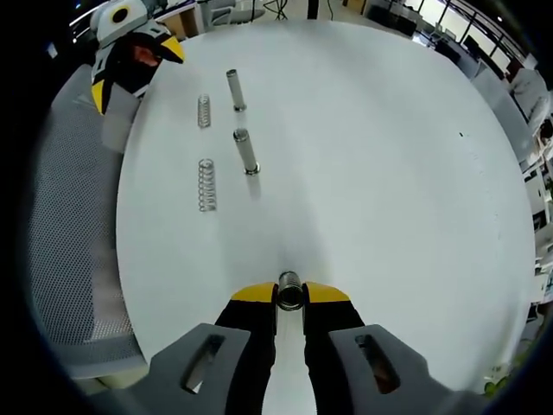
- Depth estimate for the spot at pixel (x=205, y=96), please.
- roughly 21.6 cm
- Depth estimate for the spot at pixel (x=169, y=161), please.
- roughly 18.4 cm
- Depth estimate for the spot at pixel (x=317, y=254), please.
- roughly 15.5 cm
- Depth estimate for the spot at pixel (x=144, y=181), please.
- roughly 17.6 cm
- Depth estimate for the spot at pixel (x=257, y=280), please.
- roughly 14.8 cm
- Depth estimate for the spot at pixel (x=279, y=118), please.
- roughly 19.9 cm
